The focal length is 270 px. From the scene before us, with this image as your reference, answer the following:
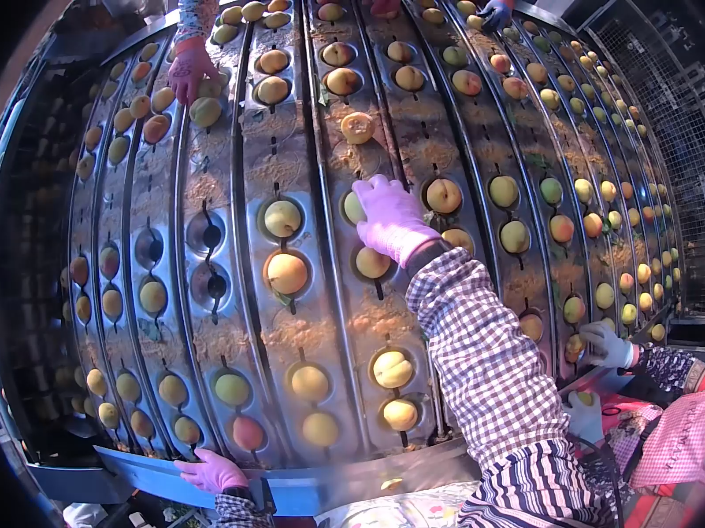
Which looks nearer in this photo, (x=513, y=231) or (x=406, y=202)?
(x=406, y=202)

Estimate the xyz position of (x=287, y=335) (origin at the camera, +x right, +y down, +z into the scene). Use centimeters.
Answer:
(-10.6, 11.5, 42.2)

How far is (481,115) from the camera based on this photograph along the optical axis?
471 mm

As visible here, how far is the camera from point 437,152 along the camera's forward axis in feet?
1.49

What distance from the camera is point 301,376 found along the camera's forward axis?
0.40 m

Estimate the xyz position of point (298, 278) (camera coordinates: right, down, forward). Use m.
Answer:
(-0.084, 0.023, 0.419)

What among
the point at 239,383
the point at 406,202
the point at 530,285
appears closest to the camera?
the point at 406,202

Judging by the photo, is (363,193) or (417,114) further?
(417,114)

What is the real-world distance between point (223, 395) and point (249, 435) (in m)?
0.09

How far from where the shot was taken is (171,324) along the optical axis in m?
0.41

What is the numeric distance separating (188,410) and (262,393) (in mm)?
175

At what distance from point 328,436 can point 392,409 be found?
0.397 feet

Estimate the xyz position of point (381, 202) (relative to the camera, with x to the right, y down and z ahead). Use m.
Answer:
(0.038, -0.081, 0.350)

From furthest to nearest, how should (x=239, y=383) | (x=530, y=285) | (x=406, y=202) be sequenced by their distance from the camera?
(x=530, y=285)
(x=239, y=383)
(x=406, y=202)

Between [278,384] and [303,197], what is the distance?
31.7 cm

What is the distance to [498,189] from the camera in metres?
0.44

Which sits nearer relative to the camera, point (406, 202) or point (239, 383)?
point (406, 202)

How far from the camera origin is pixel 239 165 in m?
0.44

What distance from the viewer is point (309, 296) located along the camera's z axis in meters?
0.43

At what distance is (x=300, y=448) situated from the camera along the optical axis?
0.40 metres

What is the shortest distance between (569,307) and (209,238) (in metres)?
0.89

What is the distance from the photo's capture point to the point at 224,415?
399 millimetres

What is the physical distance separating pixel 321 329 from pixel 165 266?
0.31 meters
